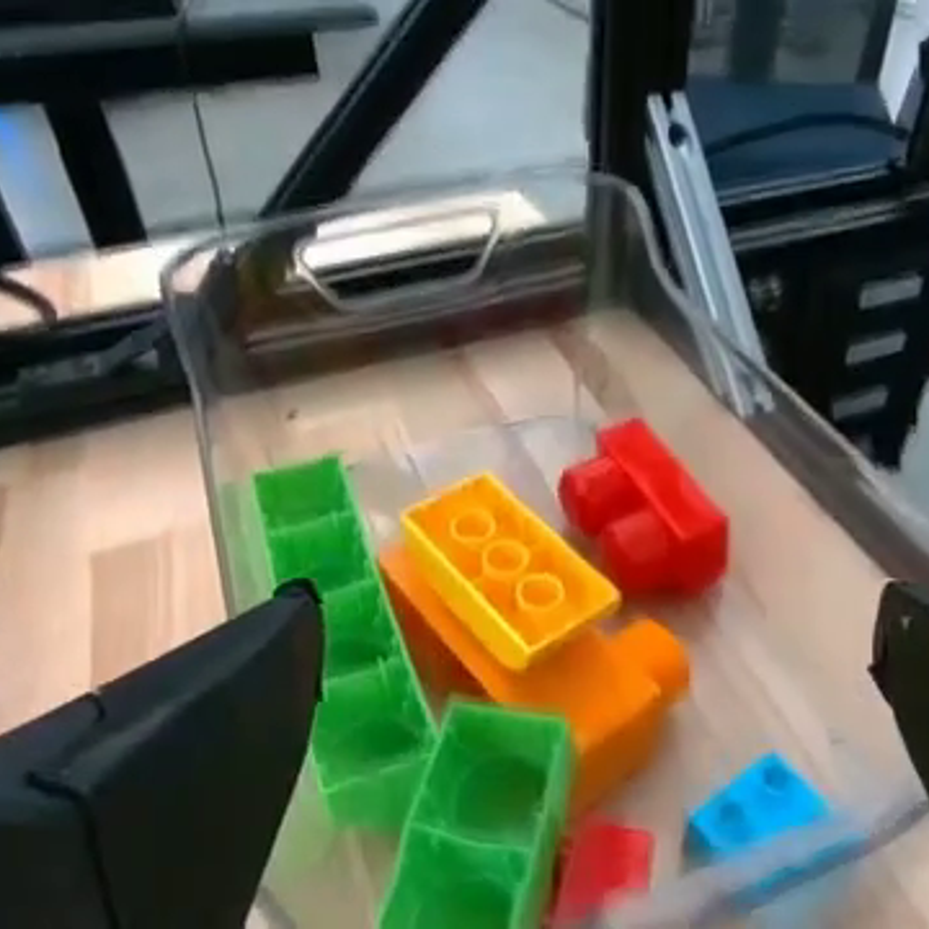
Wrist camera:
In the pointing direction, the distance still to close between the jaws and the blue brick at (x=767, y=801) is 8.2 centimeters.
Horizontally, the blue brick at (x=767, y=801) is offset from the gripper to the right.
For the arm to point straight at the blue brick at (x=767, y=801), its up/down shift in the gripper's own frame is 10.3 centimeters down.
